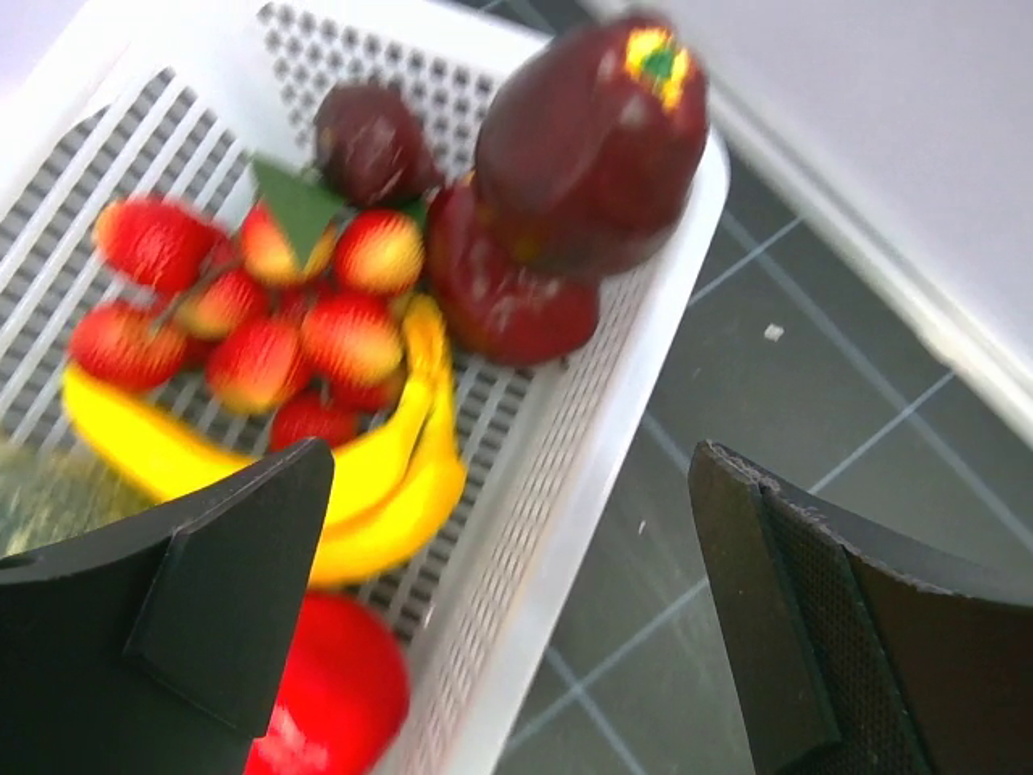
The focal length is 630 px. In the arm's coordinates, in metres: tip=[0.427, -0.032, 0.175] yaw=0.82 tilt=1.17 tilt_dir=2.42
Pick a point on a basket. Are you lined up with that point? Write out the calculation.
Basket: at (141, 104)
Going straight down, the gripper lands at: (527, 507)
Offset right in the image ≈ -0.167 m
Offset up in the image ≈ 0.169 m
Image right, in the arm's axes = (cos(yaw), sin(yaw)) = (cos(0.82), sin(0.82)) = (0.682, 0.731)
Image up, in the arm's axes = (-sin(yaw), cos(yaw)) = (-0.731, 0.682)
Move = offset right * image right + offset up * image up = -0.167 * (0.682, 0.731) + 0.169 * (-0.731, 0.682) = (-0.237, -0.007) m
New position = tip + move = (0.427, -0.032) + (-0.237, -0.007) = (0.190, -0.039) m
Distance to move = sqrt((-0.237)^2 + (-0.007)^2) = 0.237 m
Lined up (within 0.02 m)? 0.237 >= 0.02, so no
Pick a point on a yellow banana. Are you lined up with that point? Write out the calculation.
Yellow banana: at (170, 460)
Going straight down, the gripper lands at: (527, 507)
Offset right in the image ≈ -0.131 m
Offset up in the image ≈ 0.014 m
Image right, in the arm's axes = (cos(yaw), sin(yaw)) = (cos(0.82), sin(0.82)) = (0.682, 0.731)
Image up, in the arm's axes = (-sin(yaw), cos(yaw)) = (-0.731, 0.682)
Move = offset right * image right + offset up * image up = -0.131 * (0.682, 0.731) + 0.014 * (-0.731, 0.682) = (-0.100, -0.086) m
New position = tip + move = (0.427, -0.032) + (-0.100, -0.086) = (0.327, -0.118) m
Distance to move = sqrt((-0.100)^2 + (-0.086)^2) = 0.132 m
Lined up (within 0.02 m)? 0.132 >= 0.02, so no
